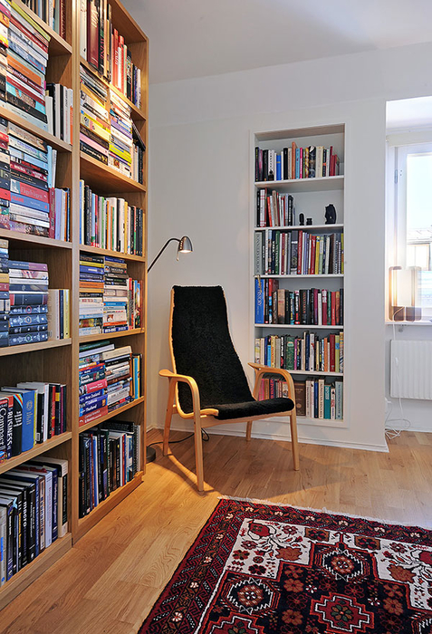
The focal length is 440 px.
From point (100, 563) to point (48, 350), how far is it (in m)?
0.83

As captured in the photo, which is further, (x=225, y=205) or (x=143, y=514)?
(x=225, y=205)

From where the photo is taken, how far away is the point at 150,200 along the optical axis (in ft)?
11.3

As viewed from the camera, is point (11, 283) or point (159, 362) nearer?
point (11, 283)

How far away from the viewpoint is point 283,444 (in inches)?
121

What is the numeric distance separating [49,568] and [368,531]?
129 cm

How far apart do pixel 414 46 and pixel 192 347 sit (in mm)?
2391

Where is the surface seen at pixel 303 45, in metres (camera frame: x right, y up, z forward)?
(0.57, 1.75, 2.84)

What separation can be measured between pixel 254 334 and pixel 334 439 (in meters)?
0.92

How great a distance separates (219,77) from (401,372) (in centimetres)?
259

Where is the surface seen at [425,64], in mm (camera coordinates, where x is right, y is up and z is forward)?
(1338, 1614, 2824)

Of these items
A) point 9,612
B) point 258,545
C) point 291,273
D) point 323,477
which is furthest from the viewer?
point 291,273

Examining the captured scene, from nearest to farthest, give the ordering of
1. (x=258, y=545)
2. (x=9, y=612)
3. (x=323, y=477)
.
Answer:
(x=9, y=612)
(x=258, y=545)
(x=323, y=477)

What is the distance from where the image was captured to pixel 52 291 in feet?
5.51

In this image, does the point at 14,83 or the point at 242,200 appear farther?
the point at 242,200

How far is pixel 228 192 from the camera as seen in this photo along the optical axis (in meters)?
3.25

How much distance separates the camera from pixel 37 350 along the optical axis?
1667 millimetres

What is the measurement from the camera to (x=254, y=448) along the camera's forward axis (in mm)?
2963

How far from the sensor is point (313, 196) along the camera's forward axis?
10.8ft

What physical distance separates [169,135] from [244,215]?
87 cm

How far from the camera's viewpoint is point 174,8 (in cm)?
246

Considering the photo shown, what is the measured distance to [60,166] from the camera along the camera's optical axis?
174 centimetres

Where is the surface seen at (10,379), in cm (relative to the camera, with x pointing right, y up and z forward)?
(-84, -25, 180)
